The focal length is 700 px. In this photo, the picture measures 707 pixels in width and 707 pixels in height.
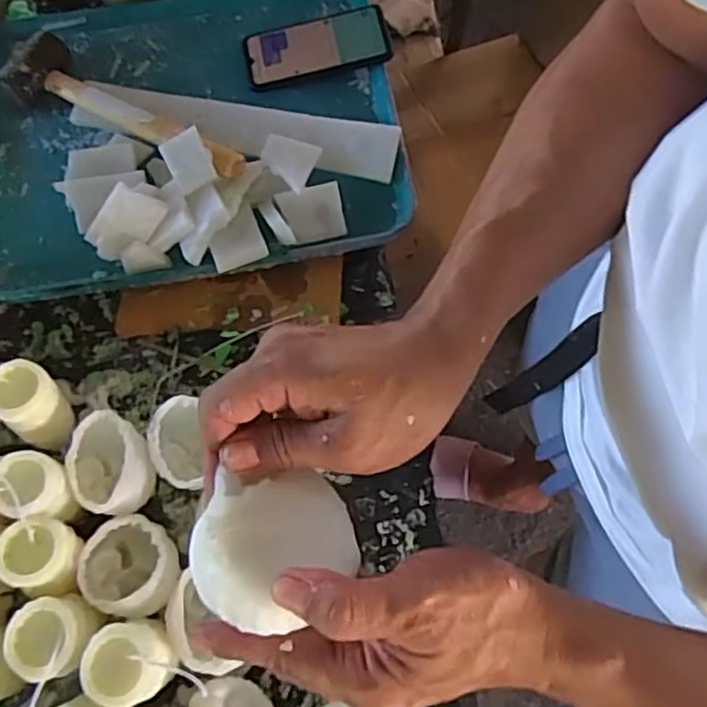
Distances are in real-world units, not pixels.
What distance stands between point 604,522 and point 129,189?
49.9 centimetres

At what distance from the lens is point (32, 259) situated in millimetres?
695

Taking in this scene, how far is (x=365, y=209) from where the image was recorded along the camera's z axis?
69.9 centimetres

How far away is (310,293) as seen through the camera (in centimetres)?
68.7

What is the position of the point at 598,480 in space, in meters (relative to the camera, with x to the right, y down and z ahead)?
(0.173, 0.089, 0.525)

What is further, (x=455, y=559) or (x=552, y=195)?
(x=552, y=195)

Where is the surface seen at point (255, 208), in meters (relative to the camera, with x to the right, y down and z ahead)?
(-0.100, -0.148, 0.693)

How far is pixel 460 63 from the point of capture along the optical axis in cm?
106.2

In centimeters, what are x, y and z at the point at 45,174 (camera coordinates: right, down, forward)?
(-33.4, -19.4, 71.6)

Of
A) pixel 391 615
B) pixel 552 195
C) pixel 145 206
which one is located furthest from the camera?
pixel 145 206

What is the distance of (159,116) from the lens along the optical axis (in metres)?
0.679

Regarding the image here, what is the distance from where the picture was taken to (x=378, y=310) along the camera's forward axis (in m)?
0.694

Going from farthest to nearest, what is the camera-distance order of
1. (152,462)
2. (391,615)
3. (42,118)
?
(42,118) → (152,462) → (391,615)

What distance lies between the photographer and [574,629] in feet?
1.072

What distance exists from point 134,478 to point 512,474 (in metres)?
0.858

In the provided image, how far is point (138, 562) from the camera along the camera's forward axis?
61.6 centimetres

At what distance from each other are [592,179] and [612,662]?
0.753ft

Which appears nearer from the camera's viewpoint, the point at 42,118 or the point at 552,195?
the point at 552,195

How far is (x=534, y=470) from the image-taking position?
128.3 centimetres

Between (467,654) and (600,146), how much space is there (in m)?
0.257

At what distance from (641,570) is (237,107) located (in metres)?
0.556

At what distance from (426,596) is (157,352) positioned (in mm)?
444

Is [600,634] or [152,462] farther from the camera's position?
[152,462]
